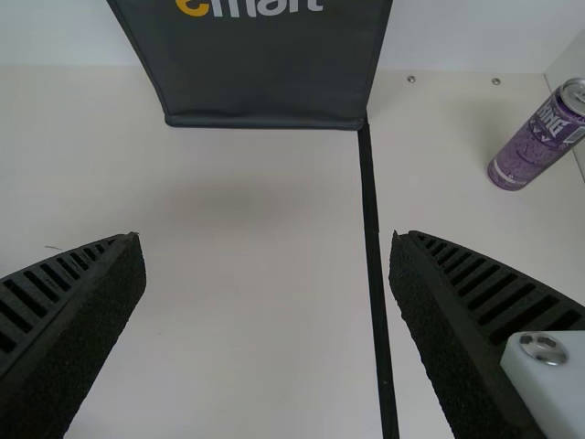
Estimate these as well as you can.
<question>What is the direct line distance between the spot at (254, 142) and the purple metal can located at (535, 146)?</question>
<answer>I'd say 36.0 centimetres.</answer>
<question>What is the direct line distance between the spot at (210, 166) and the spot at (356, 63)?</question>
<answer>I'd say 23.8 centimetres.</answer>
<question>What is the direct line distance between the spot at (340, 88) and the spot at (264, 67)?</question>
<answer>I'd say 10.4 centimetres.</answer>
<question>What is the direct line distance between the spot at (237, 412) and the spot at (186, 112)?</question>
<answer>I'd say 40.2 centimetres.</answer>
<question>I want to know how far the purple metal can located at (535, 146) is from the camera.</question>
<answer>41.8 centimetres from the camera.</answer>
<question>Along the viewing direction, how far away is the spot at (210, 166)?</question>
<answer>Somewhere near 51.0 centimetres.</answer>
